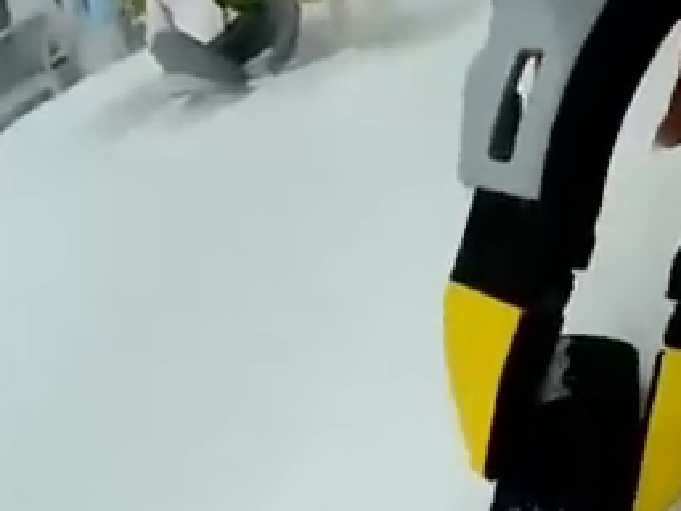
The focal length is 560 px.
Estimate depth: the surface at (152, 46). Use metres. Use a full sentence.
The distance between the lens and the surface at (152, 46) is 0.525m.
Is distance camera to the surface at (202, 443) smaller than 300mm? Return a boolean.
True
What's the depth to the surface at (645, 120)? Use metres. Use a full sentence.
The range from the camera to the surface at (645, 120) is 0.343m.
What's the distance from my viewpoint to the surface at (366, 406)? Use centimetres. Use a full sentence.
From the lens, the surface at (366, 406) is about 18.5cm away.
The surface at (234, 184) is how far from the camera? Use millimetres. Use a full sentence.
From the viewpoint of this photo, the surface at (234, 184) is 367mm away.
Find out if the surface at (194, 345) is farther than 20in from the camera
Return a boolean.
False
